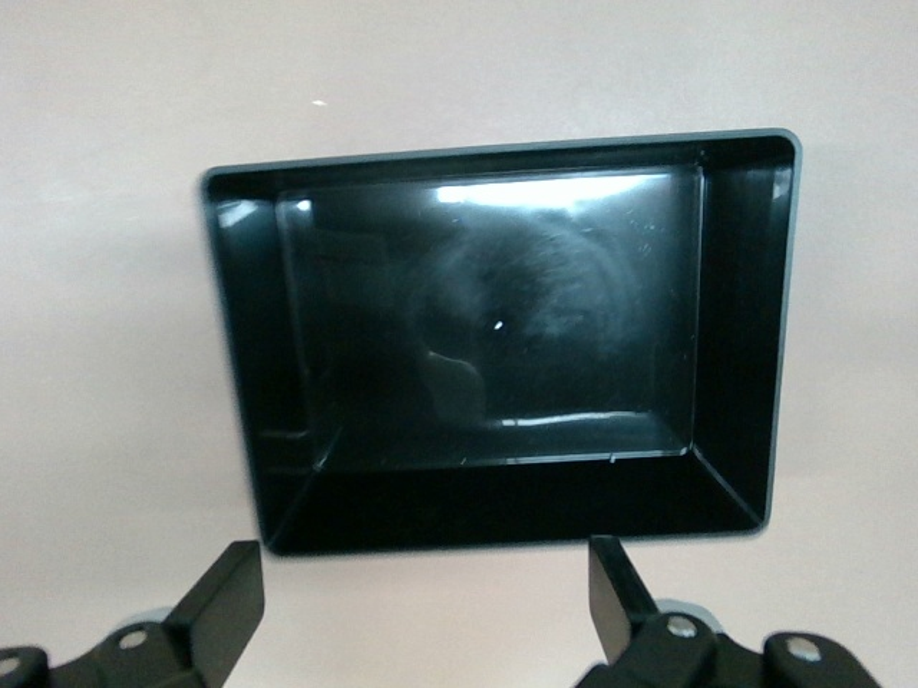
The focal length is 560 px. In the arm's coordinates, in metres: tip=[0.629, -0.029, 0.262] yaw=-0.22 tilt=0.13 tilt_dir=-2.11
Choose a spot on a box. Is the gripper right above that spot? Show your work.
Box: at (502, 346)
Where the gripper would land: (458, 343)
Offset right in the image ≈ 0.033 m
Offset up in the image ≈ -0.002 m
Image right, in the arm's axes = (cos(yaw), sin(yaw)) = (cos(-0.22), sin(-0.22)) = (0.976, -0.218)
Image up, in the arm's axes = (-sin(yaw), cos(yaw)) = (0.218, 0.976)
Move = offset right × image right + offset up × image up = 0.033 × (0.976, -0.218) + (-0.002) × (0.218, 0.976) = (0.032, -0.009) m
Target = tip + move = (0.629, -0.029) + (0.032, -0.009) = (0.661, -0.038) m
Distance to move = √(0.032² + (-0.009)²) = 0.033 m
Lined up (within 0.02 m)? 0.033 ≥ 0.02, so no
